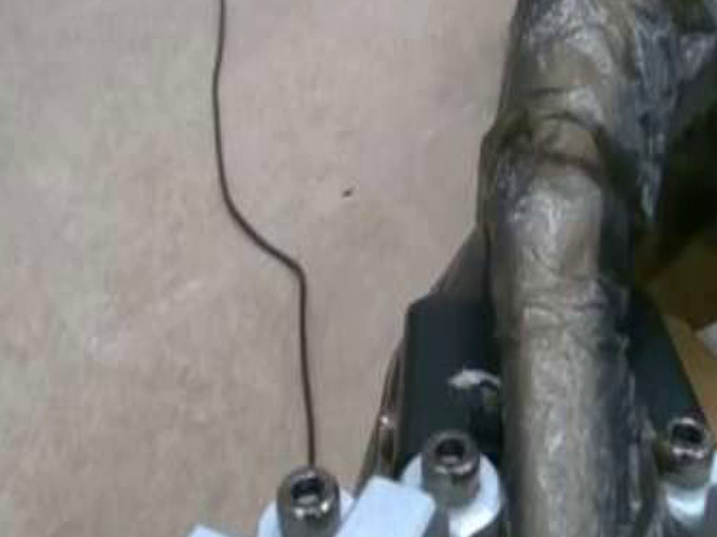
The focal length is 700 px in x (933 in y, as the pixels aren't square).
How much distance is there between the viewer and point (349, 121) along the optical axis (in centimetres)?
86.7

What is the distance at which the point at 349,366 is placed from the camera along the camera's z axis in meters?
0.66

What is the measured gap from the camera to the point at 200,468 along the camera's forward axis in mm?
613

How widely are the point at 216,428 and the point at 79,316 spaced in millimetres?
187

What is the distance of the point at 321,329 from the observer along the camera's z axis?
0.69 m

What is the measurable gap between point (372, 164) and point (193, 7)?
1.260 ft

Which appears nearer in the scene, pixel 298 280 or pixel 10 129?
pixel 298 280

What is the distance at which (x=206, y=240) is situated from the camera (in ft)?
2.52

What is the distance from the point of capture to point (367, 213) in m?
0.77

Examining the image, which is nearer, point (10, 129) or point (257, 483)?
point (257, 483)

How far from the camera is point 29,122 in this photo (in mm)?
911

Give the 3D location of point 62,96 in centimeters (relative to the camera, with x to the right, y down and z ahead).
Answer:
(-37.2, -16.3, 93.4)

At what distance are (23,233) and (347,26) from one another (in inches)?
17.81

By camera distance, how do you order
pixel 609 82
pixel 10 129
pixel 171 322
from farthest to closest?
pixel 10 129
pixel 171 322
pixel 609 82

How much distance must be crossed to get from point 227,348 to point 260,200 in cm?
16.1

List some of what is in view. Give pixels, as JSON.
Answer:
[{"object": "dark bag liner", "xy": [588, 193]}]

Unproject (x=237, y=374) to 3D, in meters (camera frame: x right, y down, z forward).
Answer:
(-0.110, 0.074, 0.666)

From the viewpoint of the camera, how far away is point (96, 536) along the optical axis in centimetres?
58.7
